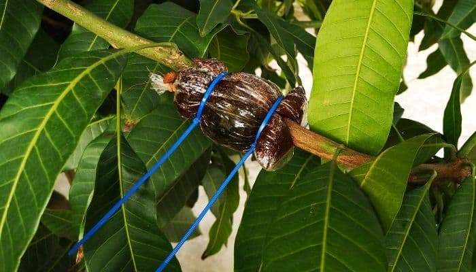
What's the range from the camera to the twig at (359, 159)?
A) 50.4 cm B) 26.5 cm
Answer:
A)
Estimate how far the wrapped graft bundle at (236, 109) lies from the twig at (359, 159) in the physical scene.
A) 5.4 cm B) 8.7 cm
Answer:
B)
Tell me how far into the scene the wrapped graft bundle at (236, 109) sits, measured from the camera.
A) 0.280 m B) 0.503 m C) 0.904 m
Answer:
B)
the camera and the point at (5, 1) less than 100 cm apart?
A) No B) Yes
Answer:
B)
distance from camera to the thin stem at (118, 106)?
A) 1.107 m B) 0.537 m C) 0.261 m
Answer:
B)
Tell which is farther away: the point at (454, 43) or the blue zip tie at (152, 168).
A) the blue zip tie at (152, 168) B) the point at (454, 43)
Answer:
B)
